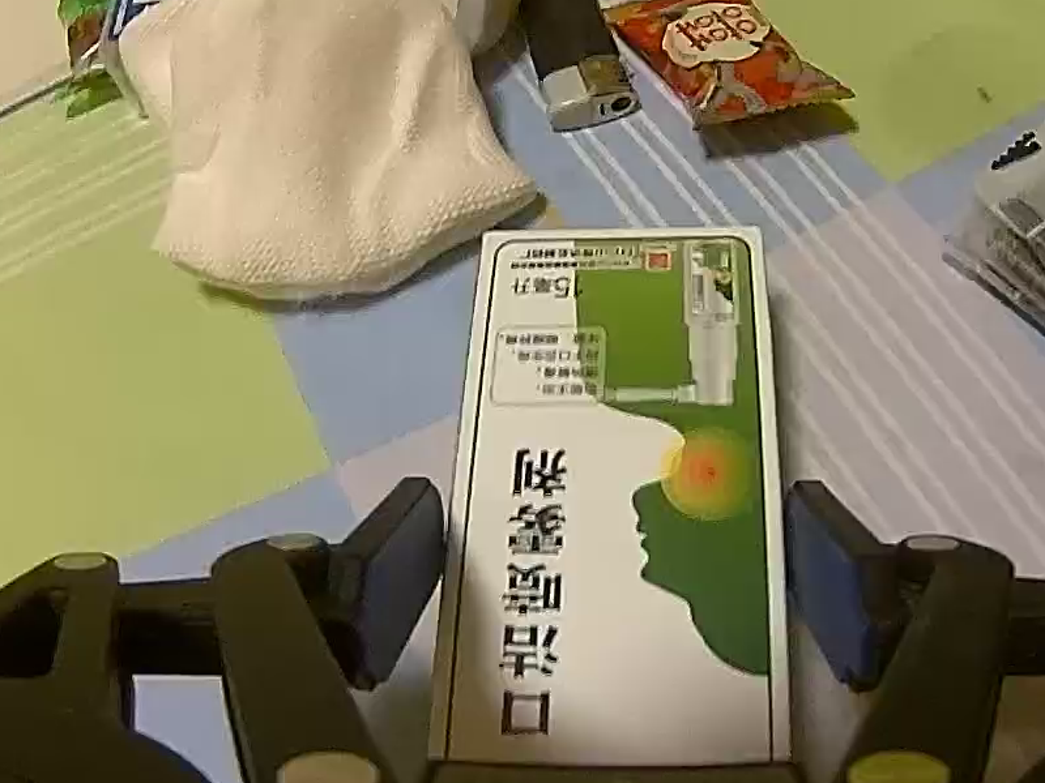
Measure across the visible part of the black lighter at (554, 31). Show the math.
Actual size ≈ 2.3 cm
Edges: (526, 42), (603, 14)
Size in pixels = sqrt((603 - 526)^2 + (42 - 14)^2) = 82 px
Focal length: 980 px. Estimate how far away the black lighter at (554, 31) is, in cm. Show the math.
Distance from the camera = focal length * actual size / size in pixels = 980 * 2.3 / 82 = 27.5 cm
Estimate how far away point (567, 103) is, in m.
0.245
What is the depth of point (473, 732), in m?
0.133
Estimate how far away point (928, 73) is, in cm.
25.6
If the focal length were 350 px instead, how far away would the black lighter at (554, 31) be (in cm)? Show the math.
Distance from the camera = focal length * actual size / size in pixels = 350 * 2.3 / 82 = 9.8 cm
